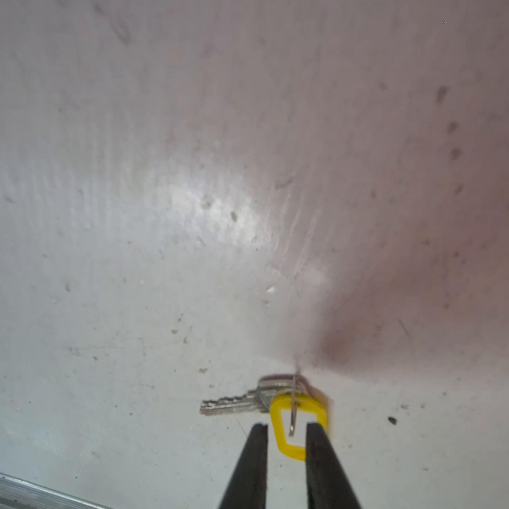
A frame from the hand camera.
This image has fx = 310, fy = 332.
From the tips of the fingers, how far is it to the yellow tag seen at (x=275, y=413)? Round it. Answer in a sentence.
The distance separating the yellow tag seen at (x=275, y=413) from the fingertips is 0.03 metres.
